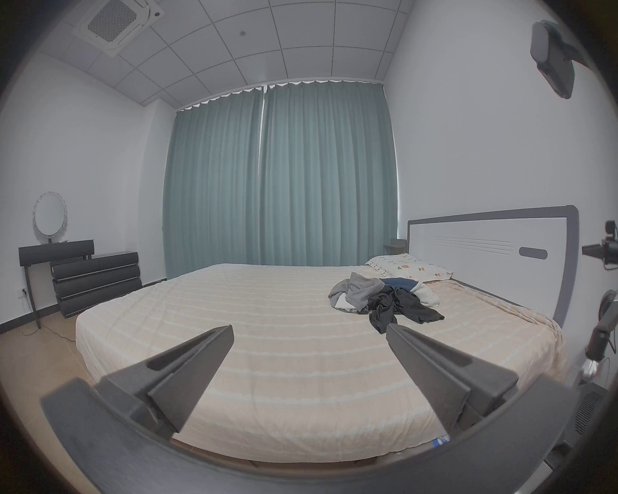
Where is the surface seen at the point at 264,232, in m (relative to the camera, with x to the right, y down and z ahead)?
(-0.534, -0.169, 1.980)

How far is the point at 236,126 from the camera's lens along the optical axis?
1.875 meters

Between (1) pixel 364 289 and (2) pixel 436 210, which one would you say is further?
(2) pixel 436 210

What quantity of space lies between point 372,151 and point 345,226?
3.313 ft

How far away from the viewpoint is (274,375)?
0.332m

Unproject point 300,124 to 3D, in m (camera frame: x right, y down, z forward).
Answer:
(-0.094, -1.540, 1.823)

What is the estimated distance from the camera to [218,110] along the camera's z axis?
1866 millimetres

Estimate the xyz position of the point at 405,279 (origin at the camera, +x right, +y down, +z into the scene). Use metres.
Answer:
(0.487, 0.165, 0.759)

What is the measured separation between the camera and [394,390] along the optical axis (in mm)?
264

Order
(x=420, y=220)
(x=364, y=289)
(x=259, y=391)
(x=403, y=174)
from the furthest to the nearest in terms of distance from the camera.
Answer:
(x=403, y=174) → (x=420, y=220) → (x=364, y=289) → (x=259, y=391)

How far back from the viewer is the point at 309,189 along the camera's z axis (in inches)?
74.63

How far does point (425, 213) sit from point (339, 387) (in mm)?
1503

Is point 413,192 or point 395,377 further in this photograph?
point 413,192

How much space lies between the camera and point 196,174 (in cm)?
197.2

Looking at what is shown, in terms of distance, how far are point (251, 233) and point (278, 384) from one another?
1.849 metres

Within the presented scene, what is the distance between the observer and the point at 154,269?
76.82 inches

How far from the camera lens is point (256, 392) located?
0.900ft

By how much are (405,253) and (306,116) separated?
6.639 ft

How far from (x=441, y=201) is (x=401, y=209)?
700 millimetres

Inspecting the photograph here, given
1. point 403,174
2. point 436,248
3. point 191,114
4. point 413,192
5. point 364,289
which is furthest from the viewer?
point 191,114

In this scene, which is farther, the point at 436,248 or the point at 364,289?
the point at 436,248

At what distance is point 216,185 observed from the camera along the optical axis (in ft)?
6.454

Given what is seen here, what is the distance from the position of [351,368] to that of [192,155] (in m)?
2.917
